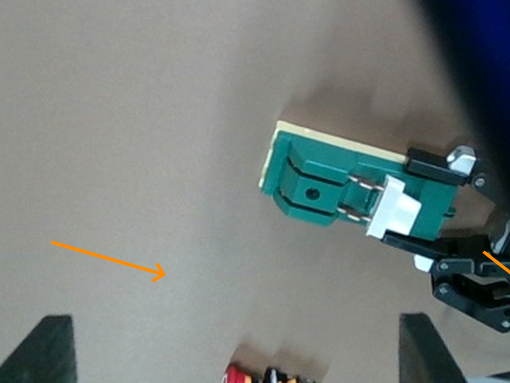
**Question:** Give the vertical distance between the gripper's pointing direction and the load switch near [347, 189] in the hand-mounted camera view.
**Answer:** Move 2 millimeters up.

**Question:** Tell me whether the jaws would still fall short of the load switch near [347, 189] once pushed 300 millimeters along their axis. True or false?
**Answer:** False.

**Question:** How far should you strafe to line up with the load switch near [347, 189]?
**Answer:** 57 millimeters to the right.

